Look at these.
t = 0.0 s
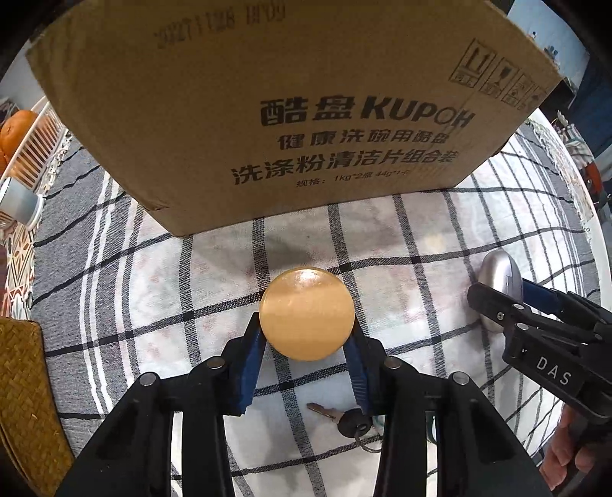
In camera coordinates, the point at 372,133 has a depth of 89mm.
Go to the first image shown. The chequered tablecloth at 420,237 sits 157mm from the camera.
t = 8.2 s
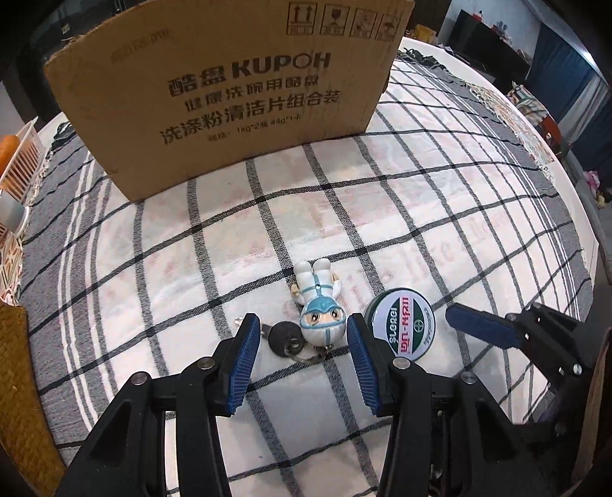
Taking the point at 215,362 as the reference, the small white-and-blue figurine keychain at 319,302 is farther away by 45mm.
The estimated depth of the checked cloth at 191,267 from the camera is 148mm.
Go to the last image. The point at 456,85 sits 320mm from the camera.
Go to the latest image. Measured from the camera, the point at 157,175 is 148mm away.
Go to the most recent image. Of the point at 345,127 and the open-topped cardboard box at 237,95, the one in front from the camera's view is the open-topped cardboard box at 237,95.
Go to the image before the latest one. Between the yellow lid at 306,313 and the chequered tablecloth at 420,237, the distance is 112mm.
